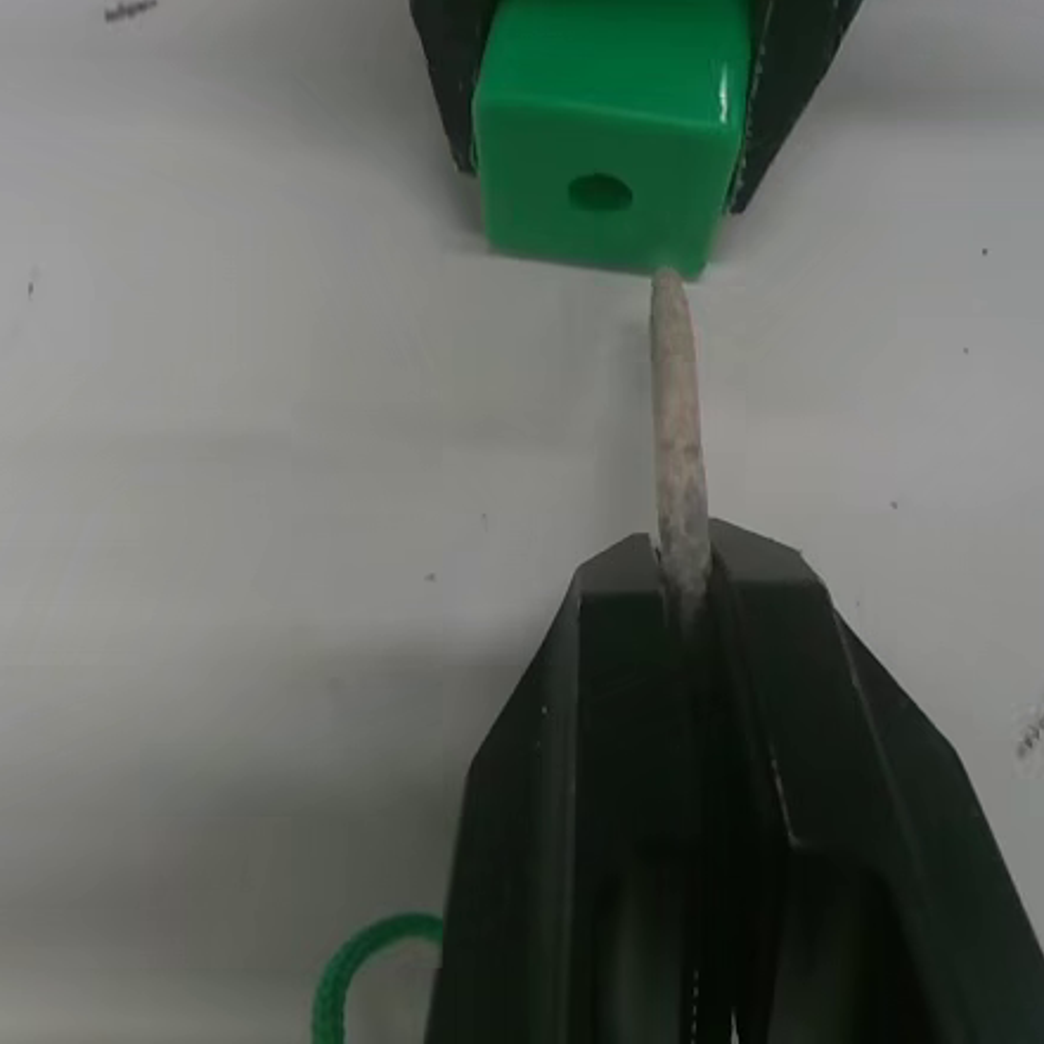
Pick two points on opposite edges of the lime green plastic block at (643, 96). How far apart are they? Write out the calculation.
Actual size ~ 2.7 cm
Endpoints: (482, 76), (743, 109)
Size in the image = sqrt((743 - 482)**2 + (109 - 76)**2) = 263 px
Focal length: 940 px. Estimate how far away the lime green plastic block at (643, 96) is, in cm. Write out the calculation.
Distance = focal length * actual size / size in the image = 940 * 2.7 / 263 = 9.7 cm
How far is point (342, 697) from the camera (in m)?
0.098
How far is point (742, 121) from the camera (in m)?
0.099
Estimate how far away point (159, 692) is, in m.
0.098
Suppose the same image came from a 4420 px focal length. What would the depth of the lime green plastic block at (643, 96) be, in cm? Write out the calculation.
Distance = focal length * actual size / size in the image = 4420 * 2.7 / 263 = 45.4 cm
